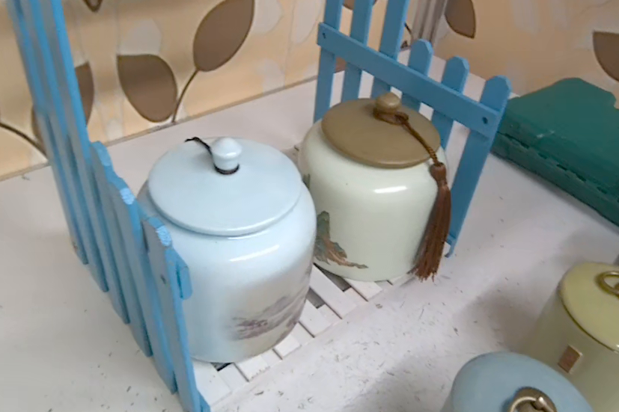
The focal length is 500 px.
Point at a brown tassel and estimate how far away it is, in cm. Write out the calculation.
Pixel: (438, 228)
Endpoints: (428, 277), (444, 165)
Apparent span = sqrt((444 - 428)^2 + (277 - 165)^2) = 113 px
True span: about 9.5 cm
Distance = focal length * true span / apparent span = 500 * 9.5 / 113 = 42.0 cm
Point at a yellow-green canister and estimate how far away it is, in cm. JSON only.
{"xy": [608, 334], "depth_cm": 31.9}
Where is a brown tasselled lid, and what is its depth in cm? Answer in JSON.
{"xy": [373, 140], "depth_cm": 38.5}
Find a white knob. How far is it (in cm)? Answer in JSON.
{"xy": [224, 150], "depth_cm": 30.6}
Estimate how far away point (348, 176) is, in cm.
38.1
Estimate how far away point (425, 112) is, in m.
0.631
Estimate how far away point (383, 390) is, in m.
0.375
